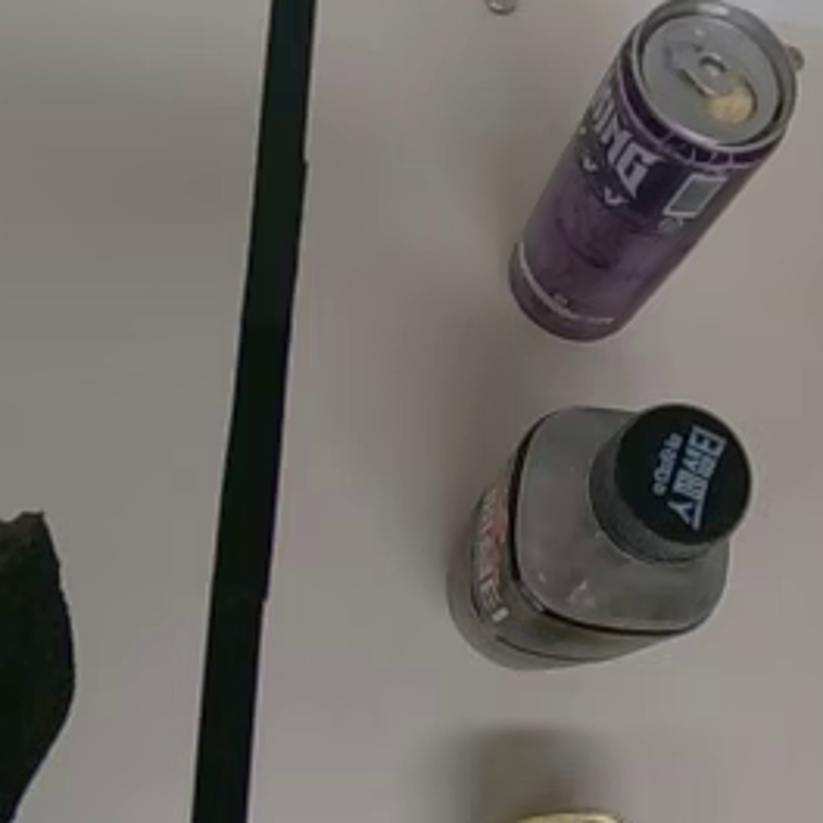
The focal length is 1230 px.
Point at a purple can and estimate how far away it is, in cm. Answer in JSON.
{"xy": [690, 110], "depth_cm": 36.9}
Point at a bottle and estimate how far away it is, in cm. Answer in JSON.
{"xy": [593, 559], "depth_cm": 33.7}
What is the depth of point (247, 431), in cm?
45.5
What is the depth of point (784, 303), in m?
0.538
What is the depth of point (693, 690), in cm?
47.6
